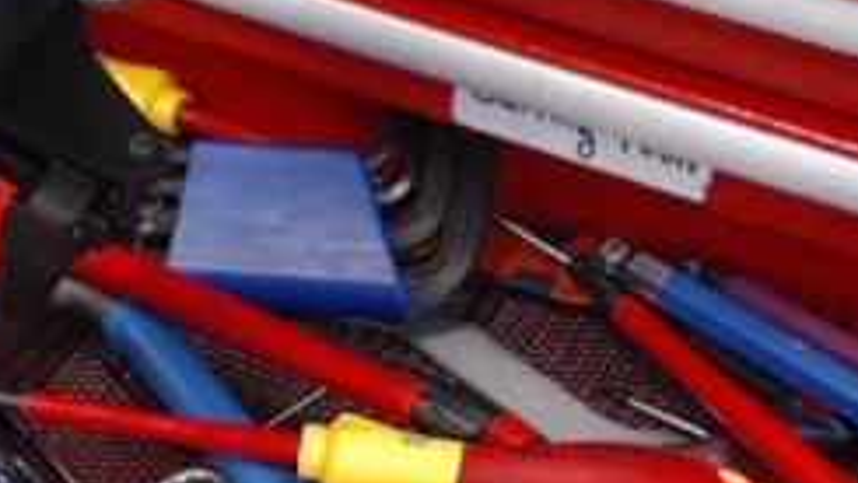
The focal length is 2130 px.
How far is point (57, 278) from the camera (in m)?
0.46
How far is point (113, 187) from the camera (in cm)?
44.4
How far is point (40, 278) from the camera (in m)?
0.46
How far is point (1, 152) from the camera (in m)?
0.44
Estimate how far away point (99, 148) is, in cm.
42.6
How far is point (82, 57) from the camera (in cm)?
43.5
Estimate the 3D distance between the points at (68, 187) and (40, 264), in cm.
2.2
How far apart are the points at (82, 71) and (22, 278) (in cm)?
5.1
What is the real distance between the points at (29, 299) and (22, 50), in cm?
6.0
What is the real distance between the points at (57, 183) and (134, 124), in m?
0.02
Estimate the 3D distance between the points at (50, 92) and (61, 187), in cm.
2.0
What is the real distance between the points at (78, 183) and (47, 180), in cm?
0.7
